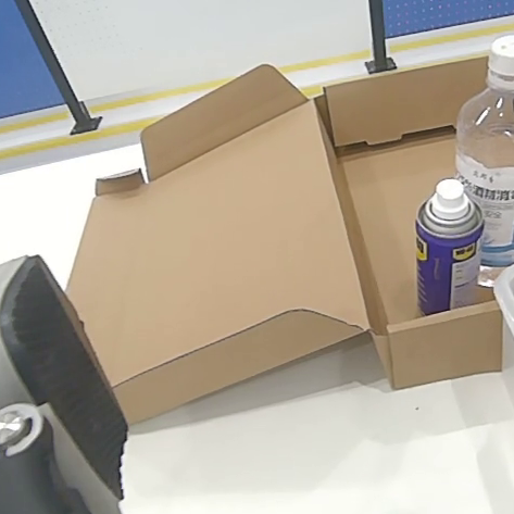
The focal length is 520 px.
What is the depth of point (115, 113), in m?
2.505
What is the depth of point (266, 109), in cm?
54.0
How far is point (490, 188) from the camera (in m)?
0.344
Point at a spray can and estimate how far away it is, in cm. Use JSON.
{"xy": [449, 243], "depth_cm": 33.3}
